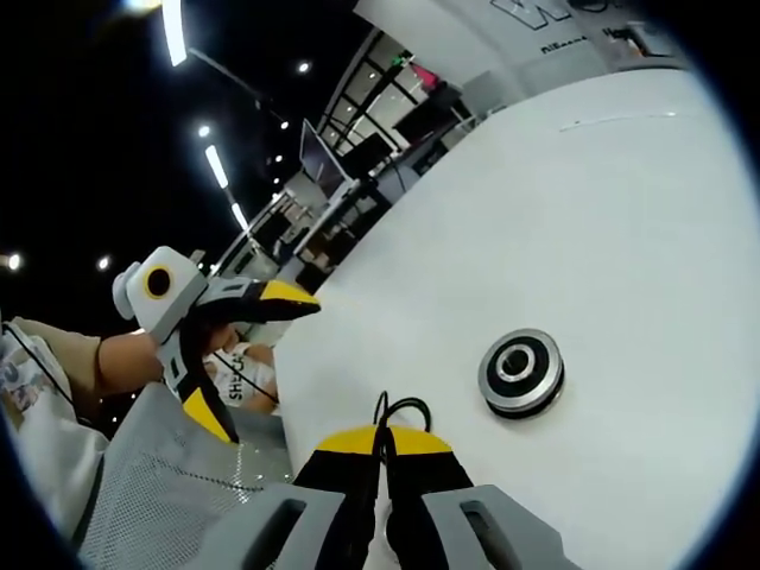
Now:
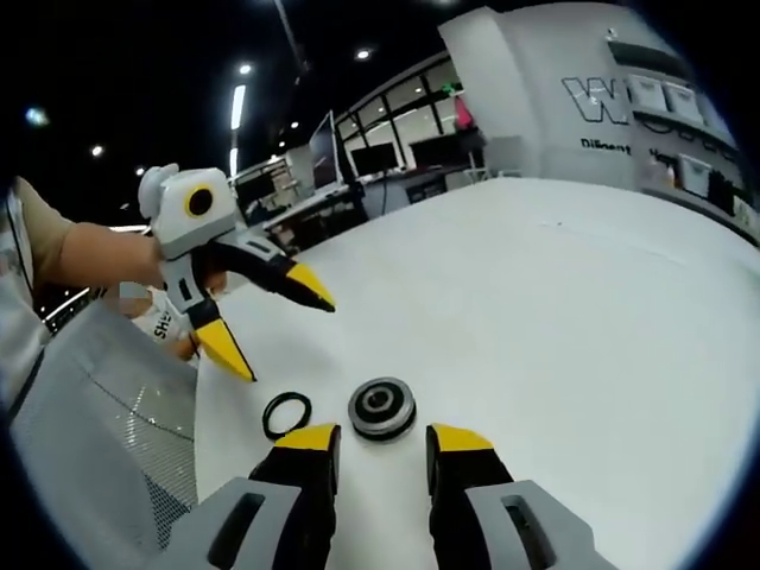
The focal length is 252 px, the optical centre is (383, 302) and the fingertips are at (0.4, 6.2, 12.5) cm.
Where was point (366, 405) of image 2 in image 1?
[501, 373]
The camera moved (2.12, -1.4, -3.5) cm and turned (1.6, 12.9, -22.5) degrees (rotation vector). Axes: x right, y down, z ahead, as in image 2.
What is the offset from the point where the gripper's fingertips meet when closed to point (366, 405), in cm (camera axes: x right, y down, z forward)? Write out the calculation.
Match in image 1: (501, 373)
Lens distortion: too large to triangulate
Estimated depth ≈ 14.5 cm
Right of the camera ≈ -1.0 cm
Down from the camera ≈ 6.3 cm
Offset = (right, down, depth) − fingertips = (-1.0, 6.3, 14.5) − (0.4, 6.2, 12.5) = (-1.4, 0.1, 2.0) cm
Would the fingertips close on that exact spot? no
